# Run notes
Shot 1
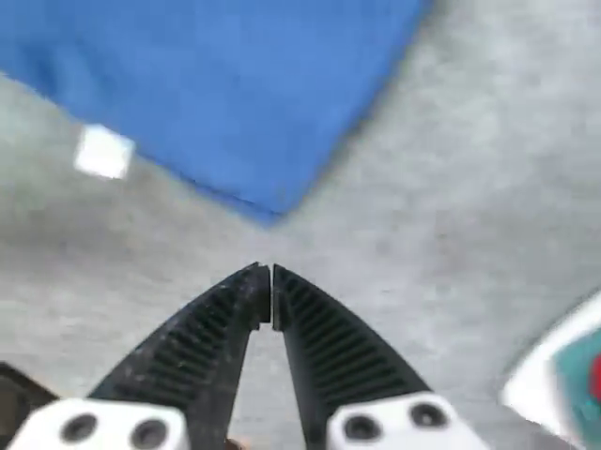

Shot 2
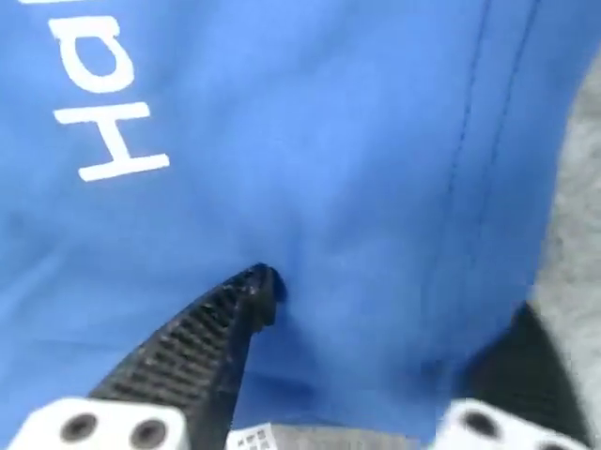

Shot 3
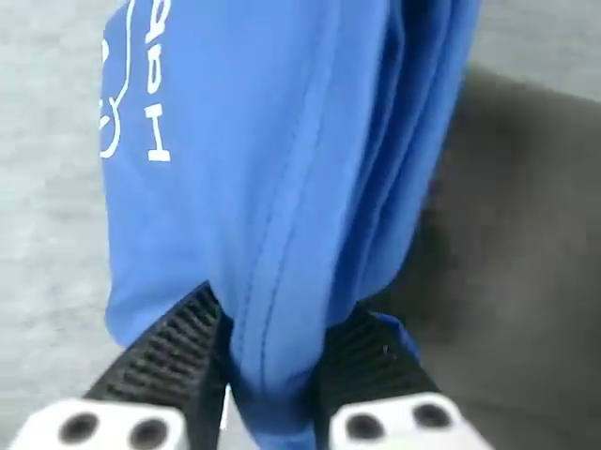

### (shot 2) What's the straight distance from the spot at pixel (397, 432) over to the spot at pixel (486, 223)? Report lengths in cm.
7.8 cm

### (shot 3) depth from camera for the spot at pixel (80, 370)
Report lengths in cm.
24.3 cm

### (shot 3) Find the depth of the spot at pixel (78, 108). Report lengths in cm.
21.5 cm

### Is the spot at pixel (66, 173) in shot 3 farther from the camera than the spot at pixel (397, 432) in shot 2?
Yes

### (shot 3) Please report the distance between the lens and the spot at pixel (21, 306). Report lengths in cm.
24.0 cm

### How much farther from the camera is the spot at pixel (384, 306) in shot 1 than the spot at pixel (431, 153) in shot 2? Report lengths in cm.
11.2 cm

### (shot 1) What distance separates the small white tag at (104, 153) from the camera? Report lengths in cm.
18.3 cm

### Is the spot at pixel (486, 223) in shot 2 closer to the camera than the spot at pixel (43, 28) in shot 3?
Yes

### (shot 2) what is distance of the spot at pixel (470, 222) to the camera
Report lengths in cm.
10.5 cm

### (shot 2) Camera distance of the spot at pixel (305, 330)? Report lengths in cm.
12.5 cm

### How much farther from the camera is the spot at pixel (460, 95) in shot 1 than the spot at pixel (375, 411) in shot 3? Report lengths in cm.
9.0 cm

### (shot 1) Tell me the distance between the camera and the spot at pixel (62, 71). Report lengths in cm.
16.9 cm

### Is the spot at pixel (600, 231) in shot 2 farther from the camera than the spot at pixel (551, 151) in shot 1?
No

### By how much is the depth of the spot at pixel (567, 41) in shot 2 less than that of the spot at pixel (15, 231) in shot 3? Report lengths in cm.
14.6 cm

